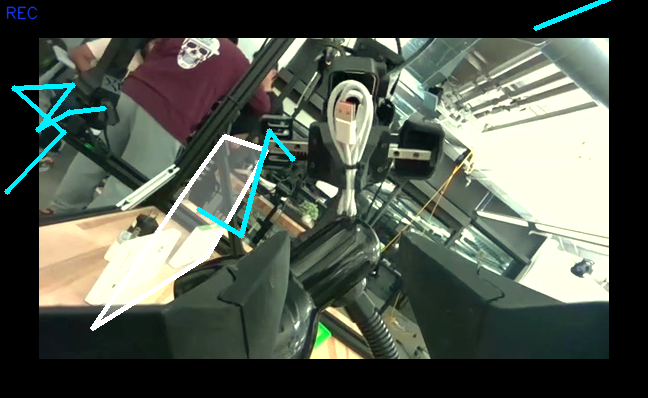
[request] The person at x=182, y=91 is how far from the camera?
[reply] 1.43 m
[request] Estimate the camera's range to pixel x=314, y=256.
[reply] 0.24 m
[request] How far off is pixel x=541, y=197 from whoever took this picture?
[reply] 3.54 m
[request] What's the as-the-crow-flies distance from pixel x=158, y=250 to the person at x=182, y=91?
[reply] 1.27 m
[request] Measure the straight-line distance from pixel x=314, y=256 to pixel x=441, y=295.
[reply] 0.17 m
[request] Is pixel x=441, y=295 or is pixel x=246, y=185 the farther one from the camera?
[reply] pixel x=246, y=185
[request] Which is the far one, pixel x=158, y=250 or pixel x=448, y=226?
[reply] pixel x=448, y=226
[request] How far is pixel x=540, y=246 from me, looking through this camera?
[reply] 4.49 m
